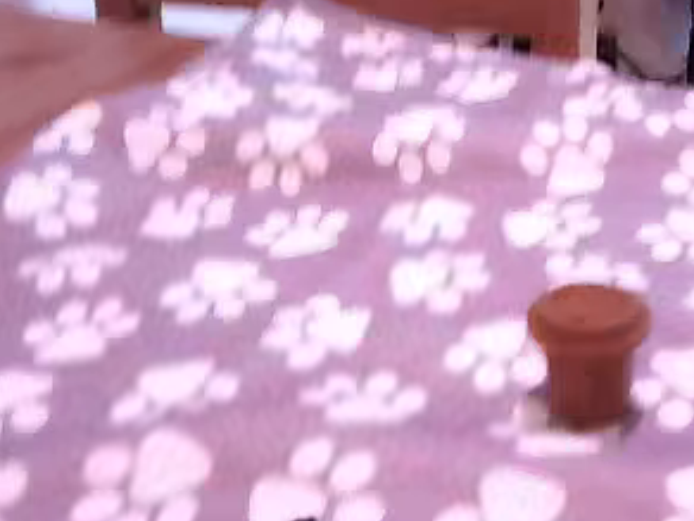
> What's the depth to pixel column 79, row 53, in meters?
0.568 m
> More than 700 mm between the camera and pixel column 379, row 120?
No
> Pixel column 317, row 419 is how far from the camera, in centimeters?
27.3 cm
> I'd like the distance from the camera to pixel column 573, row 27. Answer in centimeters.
57.7 cm
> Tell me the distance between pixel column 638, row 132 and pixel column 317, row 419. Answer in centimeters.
17.7 cm
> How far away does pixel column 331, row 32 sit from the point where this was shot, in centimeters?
53.2 cm
